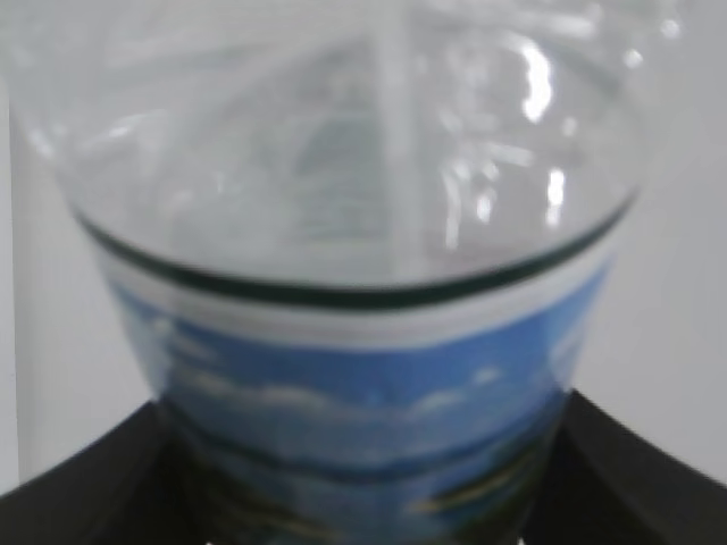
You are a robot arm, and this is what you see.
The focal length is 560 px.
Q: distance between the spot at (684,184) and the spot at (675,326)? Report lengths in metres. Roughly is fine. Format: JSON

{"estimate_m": 0.08}

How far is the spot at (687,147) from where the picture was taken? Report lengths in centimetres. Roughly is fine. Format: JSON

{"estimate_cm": 33}

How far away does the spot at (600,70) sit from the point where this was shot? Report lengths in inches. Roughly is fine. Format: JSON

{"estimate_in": 15}

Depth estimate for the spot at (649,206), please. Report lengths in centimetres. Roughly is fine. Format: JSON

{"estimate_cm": 34}

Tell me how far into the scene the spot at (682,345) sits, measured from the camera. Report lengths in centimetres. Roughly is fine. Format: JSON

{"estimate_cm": 33}

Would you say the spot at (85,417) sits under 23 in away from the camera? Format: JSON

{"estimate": true}

